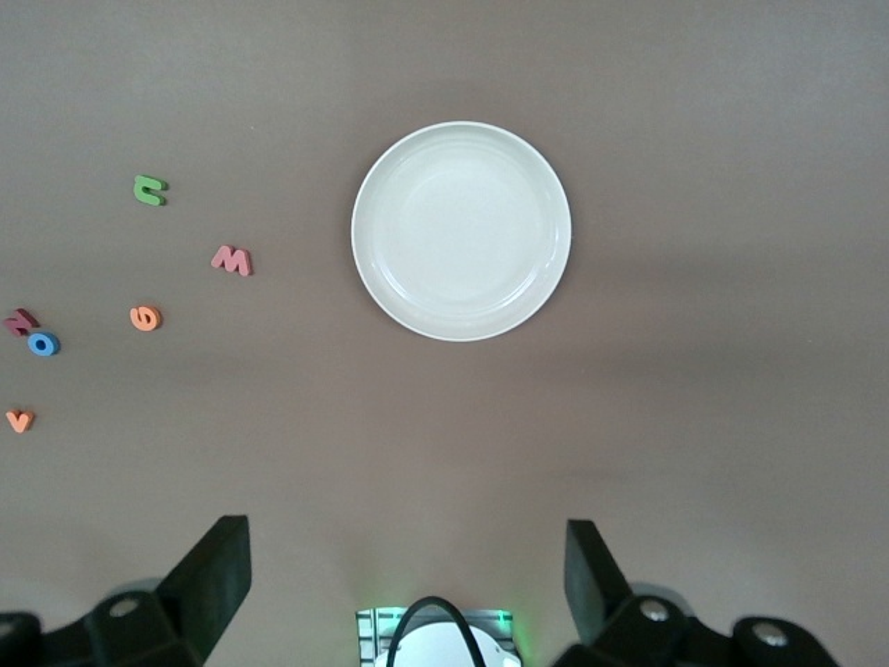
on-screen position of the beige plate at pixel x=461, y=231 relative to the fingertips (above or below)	above
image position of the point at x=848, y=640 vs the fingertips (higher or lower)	lower
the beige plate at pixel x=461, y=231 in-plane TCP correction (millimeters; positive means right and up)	(27, 117)
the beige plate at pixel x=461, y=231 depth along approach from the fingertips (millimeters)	356
